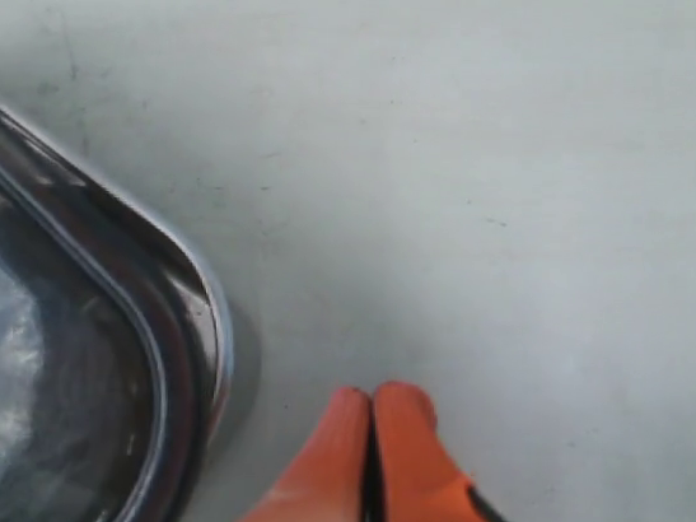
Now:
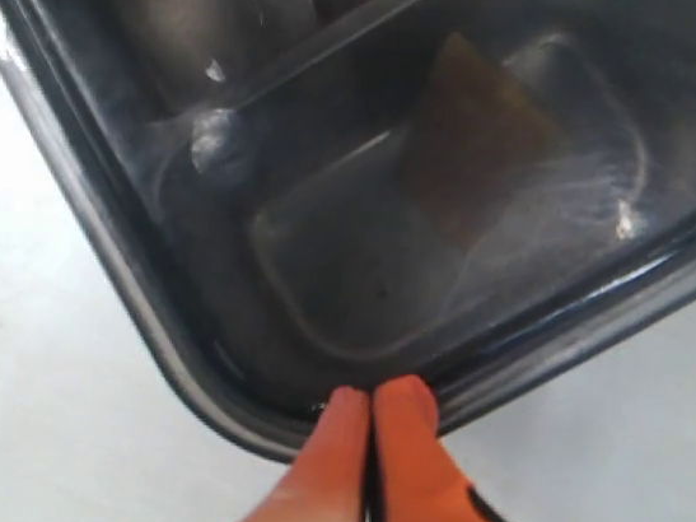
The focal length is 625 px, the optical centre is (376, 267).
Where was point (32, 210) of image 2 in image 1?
out of view
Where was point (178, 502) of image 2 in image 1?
out of view
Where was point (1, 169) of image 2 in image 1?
out of view
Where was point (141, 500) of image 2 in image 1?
out of view
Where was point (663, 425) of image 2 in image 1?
out of view
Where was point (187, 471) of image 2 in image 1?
out of view
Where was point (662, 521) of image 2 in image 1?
out of view
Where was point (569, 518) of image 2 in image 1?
out of view
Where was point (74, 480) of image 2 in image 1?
out of view
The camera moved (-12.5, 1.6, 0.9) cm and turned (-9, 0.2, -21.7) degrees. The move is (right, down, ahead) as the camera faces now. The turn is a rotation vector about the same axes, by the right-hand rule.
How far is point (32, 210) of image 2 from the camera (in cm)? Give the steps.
In image 1: out of view, so can't triangulate
Estimated depth ≈ 20.0 cm
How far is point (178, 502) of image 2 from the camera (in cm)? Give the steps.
In image 1: out of view, so can't triangulate
Estimated depth ≈ 19.1 cm
